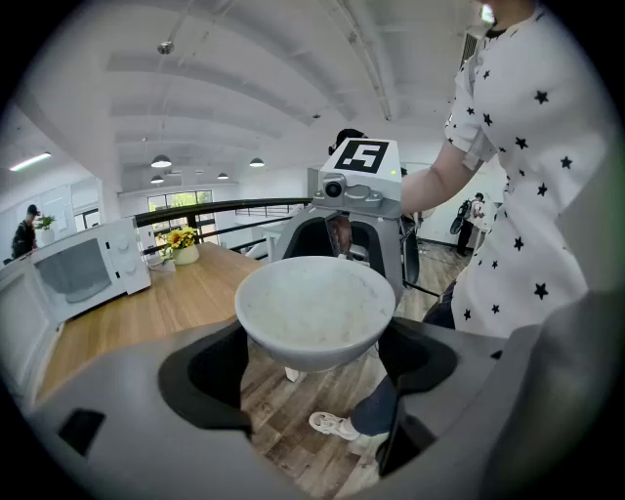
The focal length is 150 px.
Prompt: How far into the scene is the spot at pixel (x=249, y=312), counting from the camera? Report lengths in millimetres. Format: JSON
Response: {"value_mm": 89}

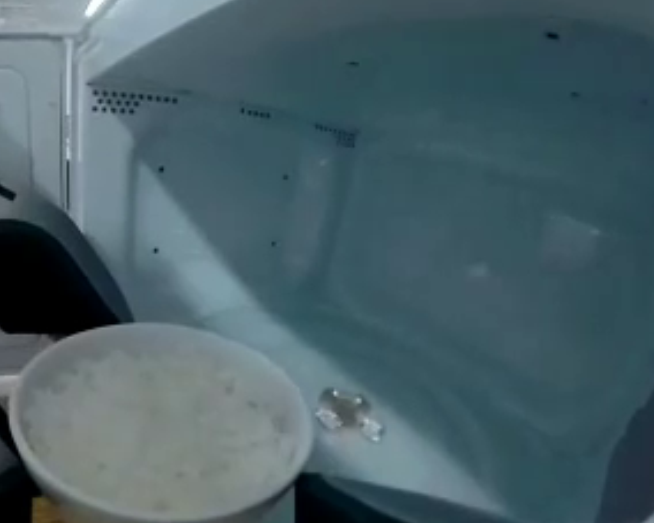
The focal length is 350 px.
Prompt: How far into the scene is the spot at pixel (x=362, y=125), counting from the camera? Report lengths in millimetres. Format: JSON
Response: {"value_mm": 358}

